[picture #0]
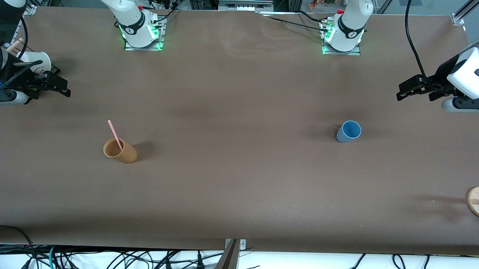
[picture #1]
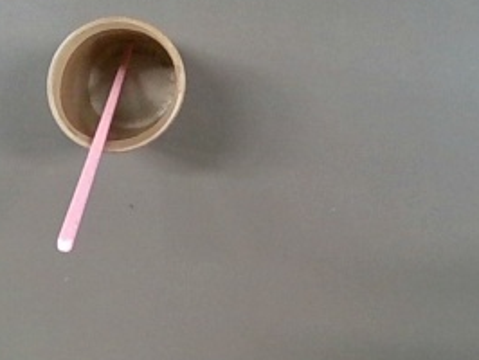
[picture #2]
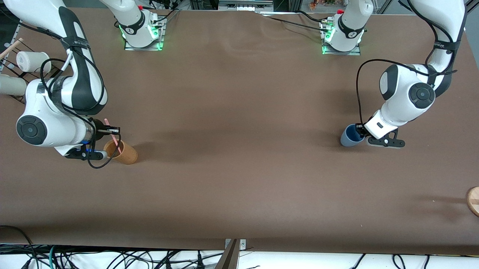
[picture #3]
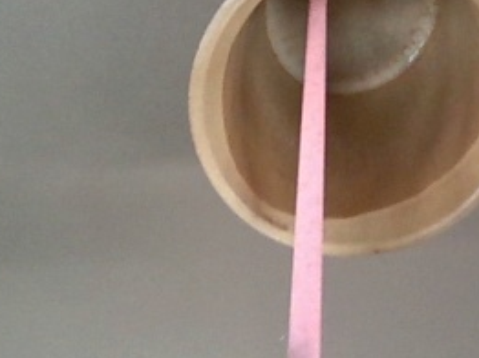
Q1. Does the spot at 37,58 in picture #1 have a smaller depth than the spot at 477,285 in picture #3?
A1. no

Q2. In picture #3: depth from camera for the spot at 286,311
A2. 0.351m

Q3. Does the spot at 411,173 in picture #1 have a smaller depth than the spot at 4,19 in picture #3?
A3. no

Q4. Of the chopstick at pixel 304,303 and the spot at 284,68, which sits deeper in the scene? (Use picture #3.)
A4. the spot at 284,68

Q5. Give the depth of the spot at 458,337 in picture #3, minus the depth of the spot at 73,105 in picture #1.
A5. -0.106m

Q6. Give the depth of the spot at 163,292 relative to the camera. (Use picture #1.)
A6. 0.562m

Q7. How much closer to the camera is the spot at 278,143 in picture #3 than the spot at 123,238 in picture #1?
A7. 0.328m

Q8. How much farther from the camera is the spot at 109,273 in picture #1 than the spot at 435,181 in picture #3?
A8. 0.368m

